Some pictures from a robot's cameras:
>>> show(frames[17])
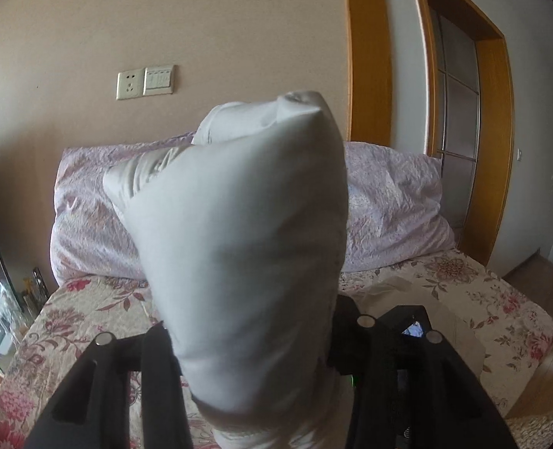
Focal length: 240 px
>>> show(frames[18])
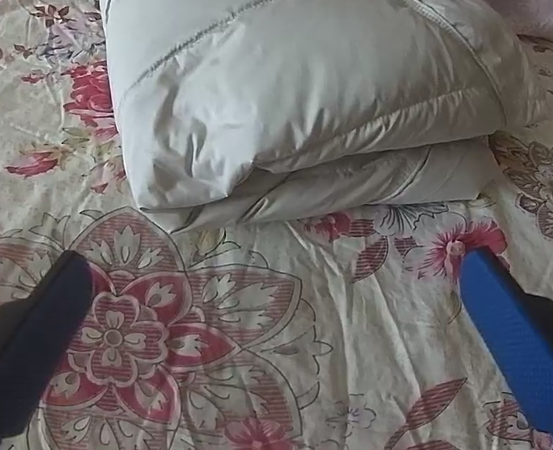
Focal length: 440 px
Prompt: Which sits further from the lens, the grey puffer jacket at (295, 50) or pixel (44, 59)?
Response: pixel (44, 59)

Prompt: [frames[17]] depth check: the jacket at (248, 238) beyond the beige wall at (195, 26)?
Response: no

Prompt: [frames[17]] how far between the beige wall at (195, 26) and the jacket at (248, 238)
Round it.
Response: 0.71 m

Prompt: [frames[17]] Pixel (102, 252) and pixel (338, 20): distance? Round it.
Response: 0.92 m

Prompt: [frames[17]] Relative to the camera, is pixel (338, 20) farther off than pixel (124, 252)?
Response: yes

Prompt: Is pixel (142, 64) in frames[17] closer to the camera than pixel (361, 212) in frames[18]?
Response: no

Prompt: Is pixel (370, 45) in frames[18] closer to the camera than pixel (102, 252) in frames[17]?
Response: yes

